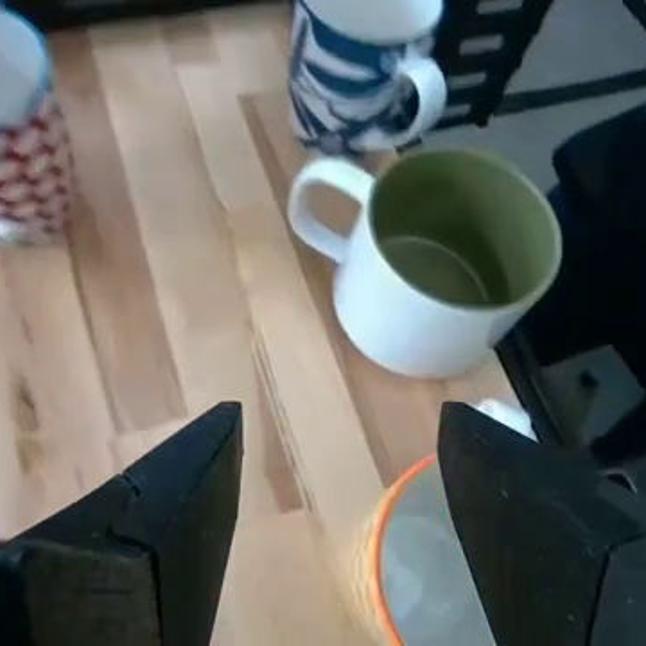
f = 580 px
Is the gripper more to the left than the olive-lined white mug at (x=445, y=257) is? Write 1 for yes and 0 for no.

1

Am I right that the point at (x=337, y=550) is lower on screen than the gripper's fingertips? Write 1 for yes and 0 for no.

1.

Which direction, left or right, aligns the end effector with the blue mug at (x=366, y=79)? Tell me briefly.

Right, no doubt.

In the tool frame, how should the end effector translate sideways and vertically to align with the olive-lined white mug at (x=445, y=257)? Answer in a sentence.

The gripper should go 0.082 m right and 0.027 m down.

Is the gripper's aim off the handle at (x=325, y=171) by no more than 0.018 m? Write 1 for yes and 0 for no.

0

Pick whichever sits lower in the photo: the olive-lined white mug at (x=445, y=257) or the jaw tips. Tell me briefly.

In the photo, the jaw tips appear lower than the olive-lined white mug at (x=445, y=257).

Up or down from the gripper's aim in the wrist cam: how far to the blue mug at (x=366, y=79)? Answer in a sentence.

Moving 0.075 m up aligns it.

